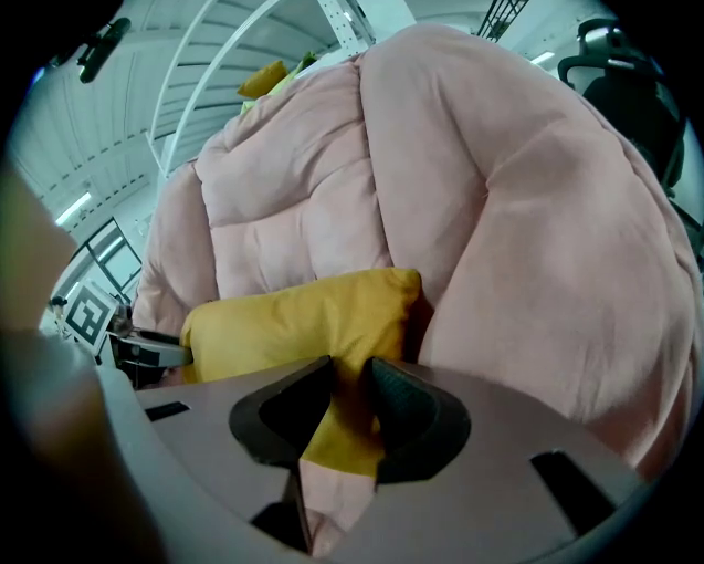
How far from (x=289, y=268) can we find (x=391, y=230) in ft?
0.53

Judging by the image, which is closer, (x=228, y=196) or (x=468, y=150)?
(x=468, y=150)

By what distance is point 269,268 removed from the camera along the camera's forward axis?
0.25 m

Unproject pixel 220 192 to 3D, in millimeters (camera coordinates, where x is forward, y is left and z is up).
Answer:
(228, 233, 157)

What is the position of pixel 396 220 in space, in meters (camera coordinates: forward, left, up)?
(0.146, -0.041, 0.057)

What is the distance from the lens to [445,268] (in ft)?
0.36

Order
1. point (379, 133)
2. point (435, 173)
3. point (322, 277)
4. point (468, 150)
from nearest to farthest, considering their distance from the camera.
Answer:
point (468, 150) < point (435, 173) < point (379, 133) < point (322, 277)

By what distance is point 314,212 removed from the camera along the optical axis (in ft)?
0.70

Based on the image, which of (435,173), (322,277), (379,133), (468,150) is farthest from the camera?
(322,277)

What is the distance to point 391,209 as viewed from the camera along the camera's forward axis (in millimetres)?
148

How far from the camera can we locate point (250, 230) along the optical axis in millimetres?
258

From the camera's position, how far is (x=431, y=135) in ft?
0.27

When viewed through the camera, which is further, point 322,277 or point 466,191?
point 322,277

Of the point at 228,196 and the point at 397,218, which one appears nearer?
the point at 397,218

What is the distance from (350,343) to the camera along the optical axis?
0.339 feet

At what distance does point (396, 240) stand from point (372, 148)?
11.3 centimetres

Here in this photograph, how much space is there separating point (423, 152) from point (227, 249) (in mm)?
329

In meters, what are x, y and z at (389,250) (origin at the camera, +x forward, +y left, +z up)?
(0.176, -0.041, 0.034)

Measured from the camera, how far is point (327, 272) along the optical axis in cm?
21.4

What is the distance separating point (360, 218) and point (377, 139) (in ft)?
0.30

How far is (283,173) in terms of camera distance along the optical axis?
0.660ft

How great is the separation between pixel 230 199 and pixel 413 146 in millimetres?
292

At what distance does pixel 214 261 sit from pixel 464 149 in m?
0.40
